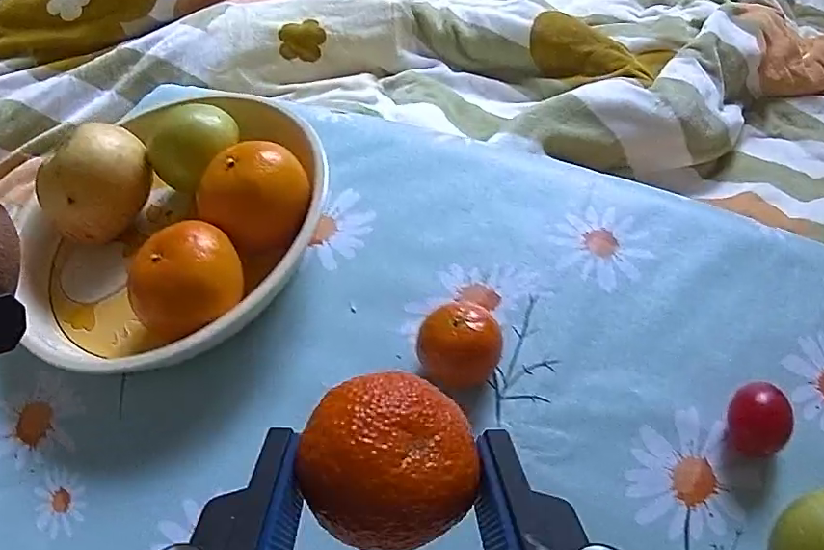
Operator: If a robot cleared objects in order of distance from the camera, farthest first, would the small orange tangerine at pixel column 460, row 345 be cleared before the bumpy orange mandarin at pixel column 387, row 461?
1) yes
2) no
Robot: 1) yes
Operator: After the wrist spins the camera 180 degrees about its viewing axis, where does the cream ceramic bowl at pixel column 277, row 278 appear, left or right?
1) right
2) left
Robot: 1) right
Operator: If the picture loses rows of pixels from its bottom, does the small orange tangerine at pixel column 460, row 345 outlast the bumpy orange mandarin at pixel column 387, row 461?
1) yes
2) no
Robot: 1) yes
